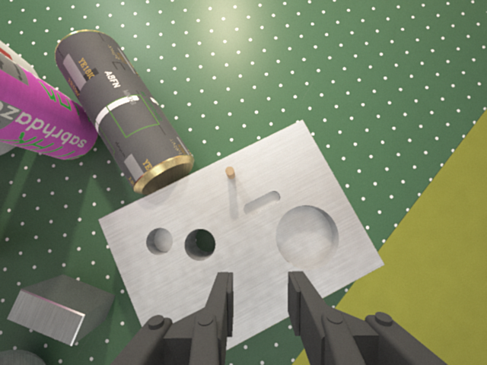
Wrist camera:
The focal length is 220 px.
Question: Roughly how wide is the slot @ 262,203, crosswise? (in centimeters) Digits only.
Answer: 1

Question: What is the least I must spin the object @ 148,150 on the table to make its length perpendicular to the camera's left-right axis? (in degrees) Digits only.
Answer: 32

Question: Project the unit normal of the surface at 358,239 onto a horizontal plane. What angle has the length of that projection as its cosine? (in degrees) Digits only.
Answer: 90

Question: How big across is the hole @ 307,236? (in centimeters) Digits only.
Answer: 5

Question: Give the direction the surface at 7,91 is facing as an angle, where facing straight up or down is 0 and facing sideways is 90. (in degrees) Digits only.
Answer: 90

